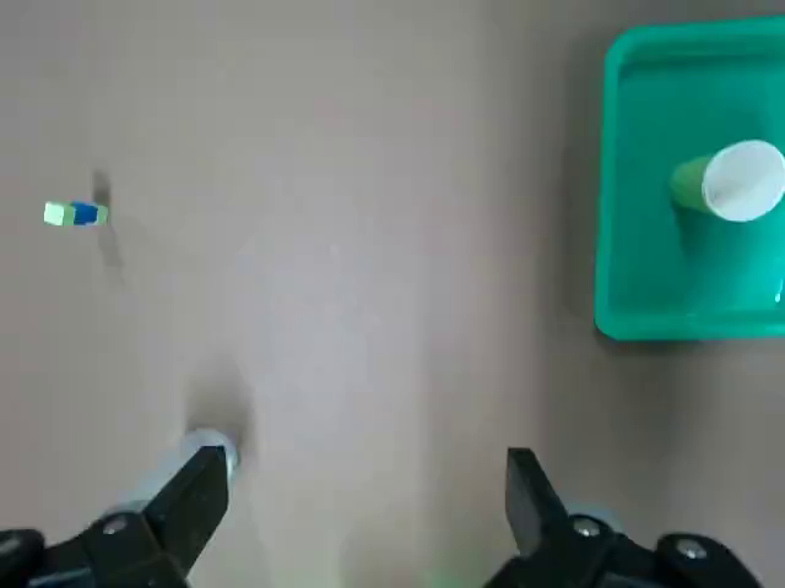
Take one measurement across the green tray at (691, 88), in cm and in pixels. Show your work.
Physical span: about 33.6 cm
Opposite edges: (689, 25), (689, 338)
Span in the image = 338 - 25 = 313 px
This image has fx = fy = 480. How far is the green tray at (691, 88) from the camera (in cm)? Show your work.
Depth = focal length * physical span / span in the image = 480 * 33.6 / 313 = 51.5 cm
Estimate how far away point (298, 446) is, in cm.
64.3
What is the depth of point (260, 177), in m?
0.57
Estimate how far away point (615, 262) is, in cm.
56.1
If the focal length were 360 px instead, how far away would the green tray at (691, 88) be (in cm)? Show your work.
Depth = focal length * physical span / span in the image = 360 * 33.6 / 313 = 38.6 cm
